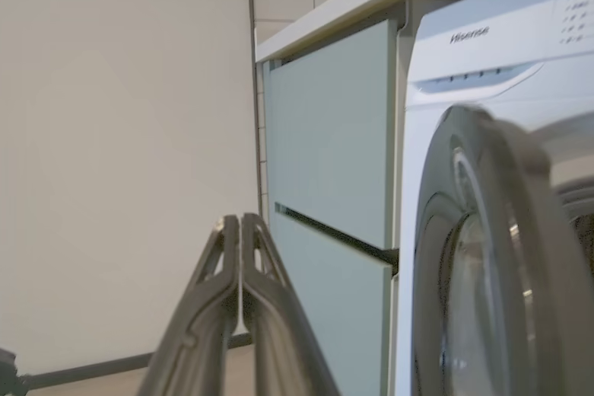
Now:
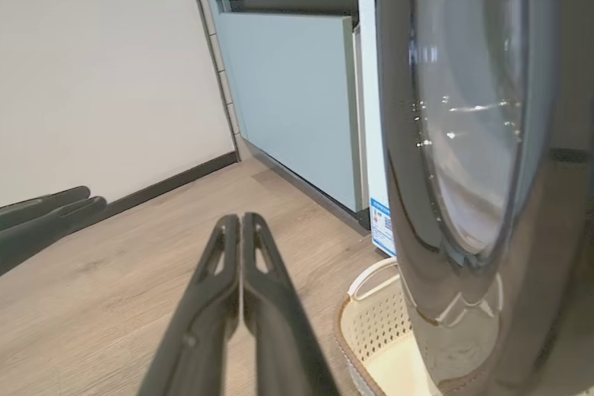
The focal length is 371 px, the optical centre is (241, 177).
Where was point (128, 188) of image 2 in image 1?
[146, 353]
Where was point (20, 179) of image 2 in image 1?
[50, 320]
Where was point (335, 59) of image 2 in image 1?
[373, 299]
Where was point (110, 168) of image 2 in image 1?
[136, 329]
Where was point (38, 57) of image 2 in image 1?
[109, 217]
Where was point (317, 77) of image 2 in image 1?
[355, 306]
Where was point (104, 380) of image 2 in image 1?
out of view
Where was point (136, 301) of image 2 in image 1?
out of view
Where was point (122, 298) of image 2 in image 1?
out of view
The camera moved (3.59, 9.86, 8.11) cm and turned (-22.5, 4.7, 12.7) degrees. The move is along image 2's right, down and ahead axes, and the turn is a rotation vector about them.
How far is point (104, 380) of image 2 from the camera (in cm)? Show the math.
In image 1: out of view, so can't triangulate
Estimated depth ~ 65.2 cm
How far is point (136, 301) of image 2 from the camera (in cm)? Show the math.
In image 1: out of view, so can't triangulate
Estimated depth ~ 80.9 cm
